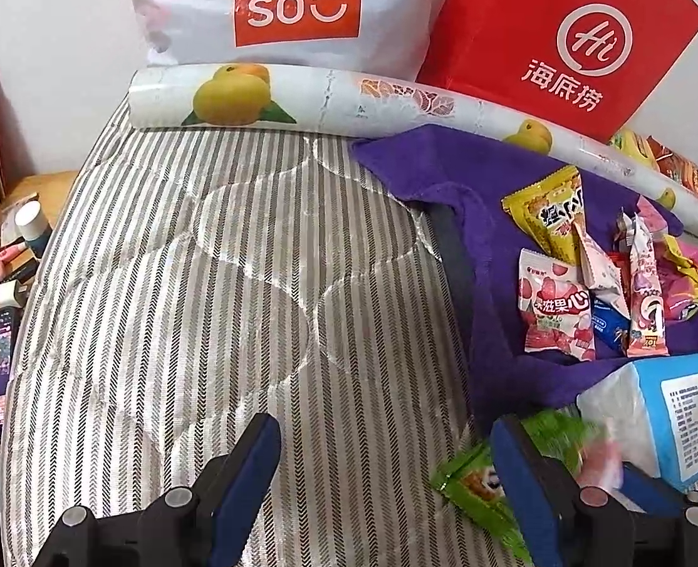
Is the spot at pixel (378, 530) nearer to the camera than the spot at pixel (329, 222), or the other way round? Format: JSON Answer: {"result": "spot at pixel (378, 530)"}
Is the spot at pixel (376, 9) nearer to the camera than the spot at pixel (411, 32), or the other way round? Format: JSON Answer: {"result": "spot at pixel (376, 9)"}
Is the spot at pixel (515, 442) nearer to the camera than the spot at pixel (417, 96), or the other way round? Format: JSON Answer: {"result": "spot at pixel (515, 442)"}
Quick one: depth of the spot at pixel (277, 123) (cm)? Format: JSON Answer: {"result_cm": 27.1}
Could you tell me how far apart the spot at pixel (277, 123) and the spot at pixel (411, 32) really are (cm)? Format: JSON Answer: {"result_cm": 13.2}
